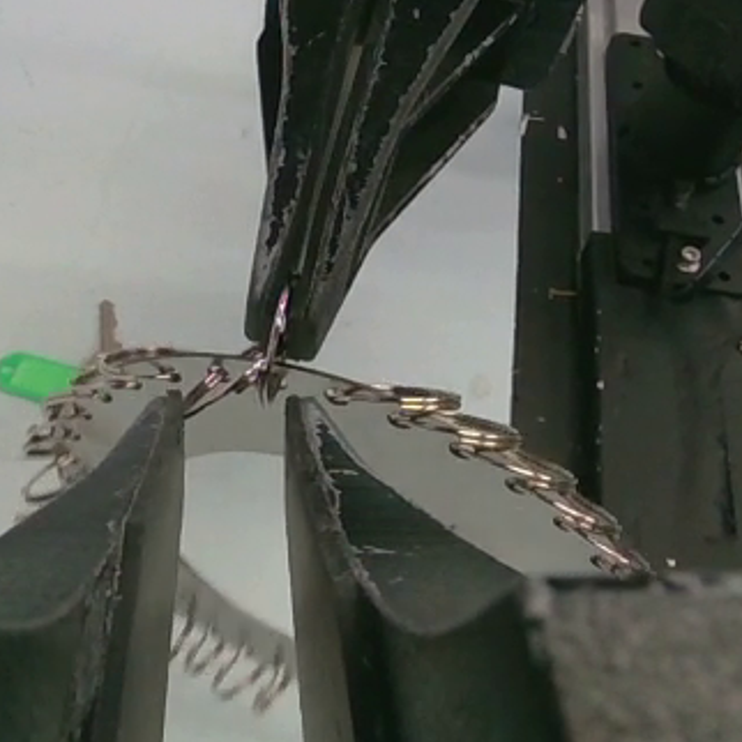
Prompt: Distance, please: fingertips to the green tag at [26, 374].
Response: 30.5 cm.

